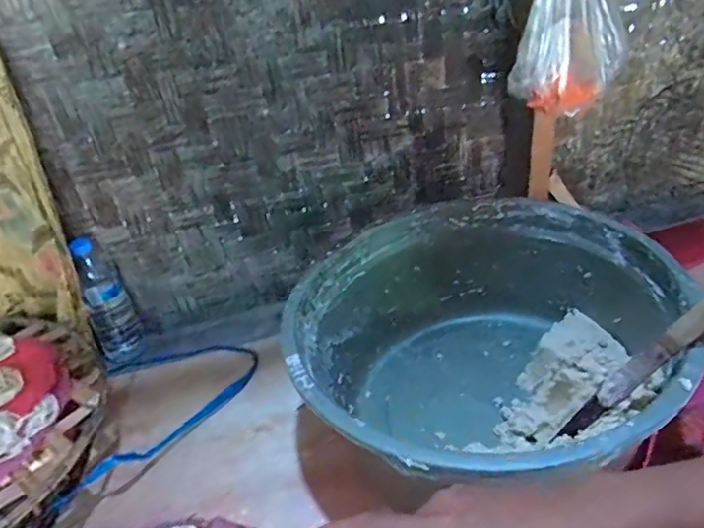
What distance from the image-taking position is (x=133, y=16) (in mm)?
780

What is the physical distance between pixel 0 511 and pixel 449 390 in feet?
1.565

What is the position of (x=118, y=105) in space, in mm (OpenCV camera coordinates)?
(-325, -222, 843)

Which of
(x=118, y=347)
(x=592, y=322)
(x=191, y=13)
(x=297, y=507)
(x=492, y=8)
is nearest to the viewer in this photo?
(x=297, y=507)

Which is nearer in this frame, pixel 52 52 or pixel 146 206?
pixel 52 52

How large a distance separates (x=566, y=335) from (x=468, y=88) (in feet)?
1.578

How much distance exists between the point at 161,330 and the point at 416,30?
662mm

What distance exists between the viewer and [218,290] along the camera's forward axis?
1044mm

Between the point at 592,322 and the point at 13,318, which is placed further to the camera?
the point at 13,318

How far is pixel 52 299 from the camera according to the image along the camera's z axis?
0.833m

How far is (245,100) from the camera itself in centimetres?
87.8

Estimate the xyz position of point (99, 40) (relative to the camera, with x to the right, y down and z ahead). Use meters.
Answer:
(-0.324, -0.289, 0.781)

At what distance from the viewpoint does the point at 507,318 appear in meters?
0.779

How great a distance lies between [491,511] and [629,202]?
0.952 m

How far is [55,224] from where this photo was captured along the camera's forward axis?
2.616 feet

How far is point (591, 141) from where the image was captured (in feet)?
3.385

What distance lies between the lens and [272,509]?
615mm

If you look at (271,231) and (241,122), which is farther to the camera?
(271,231)

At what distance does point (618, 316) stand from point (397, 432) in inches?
11.83

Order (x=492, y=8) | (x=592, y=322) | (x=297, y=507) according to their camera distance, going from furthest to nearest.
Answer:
(x=492, y=8)
(x=592, y=322)
(x=297, y=507)

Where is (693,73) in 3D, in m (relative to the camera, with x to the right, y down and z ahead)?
(0.608, -0.339, 0.973)

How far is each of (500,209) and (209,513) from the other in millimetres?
501

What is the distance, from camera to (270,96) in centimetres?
88.0
